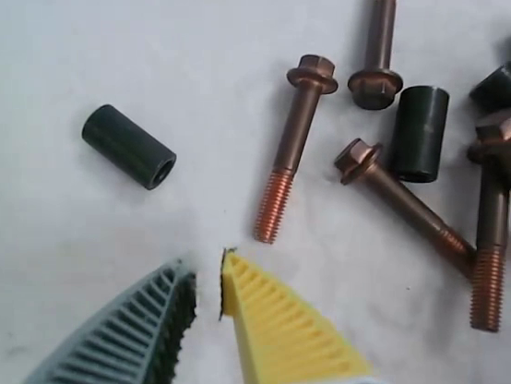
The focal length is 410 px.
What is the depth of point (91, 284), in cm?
16.9
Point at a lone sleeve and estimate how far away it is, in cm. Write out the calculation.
Position in the image: (129, 146)
Endpoints: (89, 116), (166, 176)
Size in pixels = √((166 − 89)² + (176 − 116)²) = 98 px
Actual size ≈ 3.9 cm
Distance = focal length × actual size / size in pixels = 410 × 3.9 / 98 = 16.3 cm
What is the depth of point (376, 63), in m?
0.170
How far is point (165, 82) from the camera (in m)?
0.184
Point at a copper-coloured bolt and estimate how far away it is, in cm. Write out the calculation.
Position in the image: (298, 146)
Endpoints: (256, 216), (322, 57)
Size in pixels = √((322 − 256)² + (216 − 57)²) = 172 px
Actual size ≈ 7.0 cm
Distance = focal length × actual size / size in pixels = 410 × 7.0 / 172 = 16.7 cm
